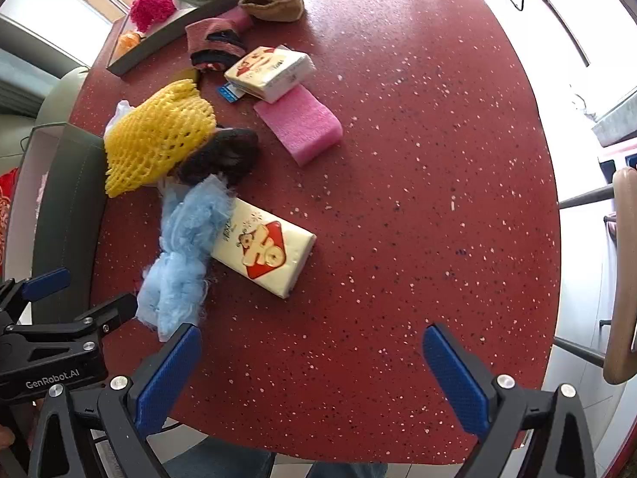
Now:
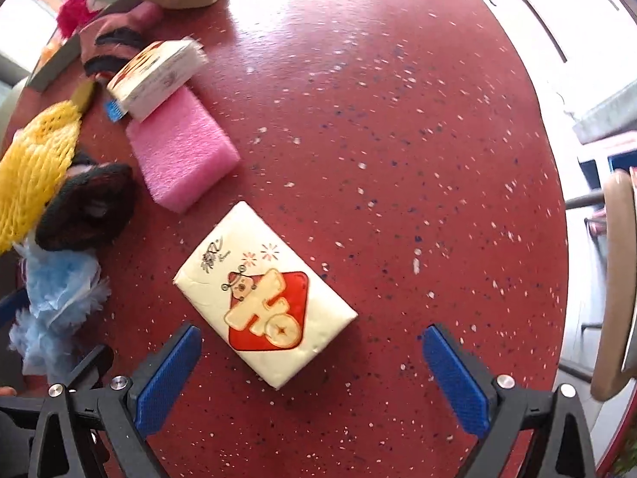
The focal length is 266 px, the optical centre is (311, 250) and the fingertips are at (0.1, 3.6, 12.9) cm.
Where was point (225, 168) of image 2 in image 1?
[334, 139]
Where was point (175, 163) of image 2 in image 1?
[304, 132]
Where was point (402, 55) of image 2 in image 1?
[440, 74]
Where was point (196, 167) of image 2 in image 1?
[320, 135]
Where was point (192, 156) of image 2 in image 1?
[316, 128]
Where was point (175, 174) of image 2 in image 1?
[305, 138]
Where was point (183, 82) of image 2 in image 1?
[299, 81]
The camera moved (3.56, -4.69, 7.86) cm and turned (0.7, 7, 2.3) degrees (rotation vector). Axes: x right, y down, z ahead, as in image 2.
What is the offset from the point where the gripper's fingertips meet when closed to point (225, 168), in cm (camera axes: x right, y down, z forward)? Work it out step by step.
In image 1: (334, 139)
Lens distortion: too large to triangulate
Estimated depth: about 12.8 cm
Right of the camera: about -4.5 cm
Down from the camera: about -4.3 cm
From the fingertips = (right, down, depth) - fingertips = (-4.5, -4.3, 12.8) - (0.1, 3.6, 12.9) = (-4.6, -7.9, -0.1) cm
Would the fingertips close on that exact spot? no
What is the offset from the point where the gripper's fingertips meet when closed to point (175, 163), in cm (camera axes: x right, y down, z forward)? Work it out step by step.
In image 1: (304, 132)
Lens distortion: too large to triangulate
Estimated depth: about 11.7 cm
Right of the camera: about -6.9 cm
Down from the camera: about -4.4 cm
From the fingertips = (right, down, depth) - fingertips = (-6.9, -4.4, 11.7) - (0.1, 3.6, 12.9) = (-7.0, -8.0, -1.2) cm
Would the fingertips close on that exact spot? no
